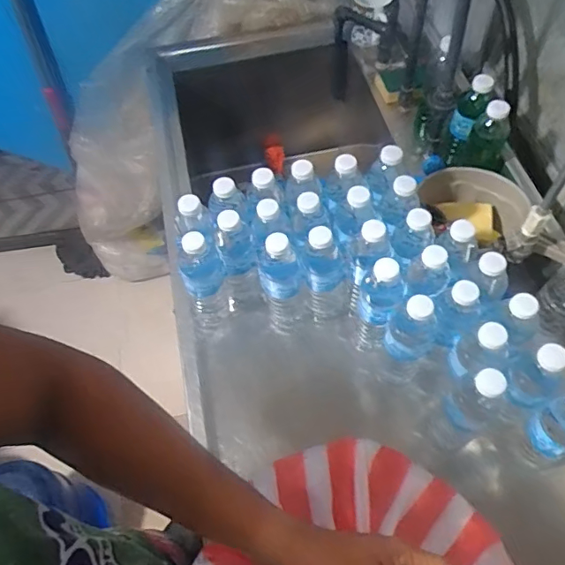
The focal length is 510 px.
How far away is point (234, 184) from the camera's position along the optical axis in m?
0.741

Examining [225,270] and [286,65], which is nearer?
[225,270]

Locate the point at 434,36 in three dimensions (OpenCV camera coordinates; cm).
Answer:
(30.0, -48.4, 99.9)

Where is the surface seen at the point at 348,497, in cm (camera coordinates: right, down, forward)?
(6.3, 20.6, 48.7)

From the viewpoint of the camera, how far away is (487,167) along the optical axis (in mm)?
846

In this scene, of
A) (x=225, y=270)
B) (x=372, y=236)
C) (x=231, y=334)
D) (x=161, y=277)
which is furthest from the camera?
(x=161, y=277)

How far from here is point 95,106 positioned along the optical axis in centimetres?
143.0

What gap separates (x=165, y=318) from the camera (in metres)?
1.848

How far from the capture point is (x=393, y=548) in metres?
0.394

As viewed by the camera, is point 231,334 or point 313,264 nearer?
point 313,264

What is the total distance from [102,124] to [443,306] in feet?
3.811

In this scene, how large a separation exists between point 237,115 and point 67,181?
1.052 metres

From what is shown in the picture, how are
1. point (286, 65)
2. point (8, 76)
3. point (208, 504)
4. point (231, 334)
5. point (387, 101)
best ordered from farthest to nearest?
point (8, 76) > point (286, 65) > point (387, 101) > point (231, 334) > point (208, 504)

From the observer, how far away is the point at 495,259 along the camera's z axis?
63.8cm

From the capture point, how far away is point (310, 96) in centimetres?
126.5

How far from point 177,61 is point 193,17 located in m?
0.177

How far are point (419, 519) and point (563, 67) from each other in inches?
30.76

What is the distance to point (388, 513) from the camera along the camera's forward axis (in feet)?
1.595

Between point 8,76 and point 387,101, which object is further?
point 8,76

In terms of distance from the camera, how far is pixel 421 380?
77.0cm

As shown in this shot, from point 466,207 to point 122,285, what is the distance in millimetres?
1338

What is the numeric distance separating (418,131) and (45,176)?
5.347 feet

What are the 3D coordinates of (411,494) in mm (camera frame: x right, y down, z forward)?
(127, 209, 500)
